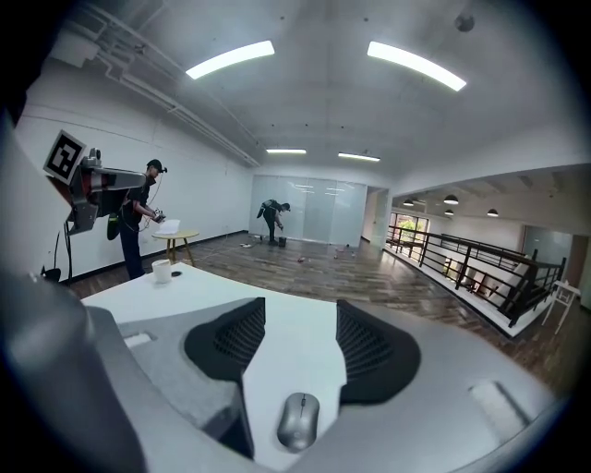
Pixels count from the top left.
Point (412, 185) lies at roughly 298.2 cm from the camera.
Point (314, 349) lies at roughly 27.6 cm from the camera.
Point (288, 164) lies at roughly 427.7 cm from the camera.
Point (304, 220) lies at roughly 452.2 cm from the camera.
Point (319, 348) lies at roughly 27.9 cm from the camera.
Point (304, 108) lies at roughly 246.8 cm from the camera.
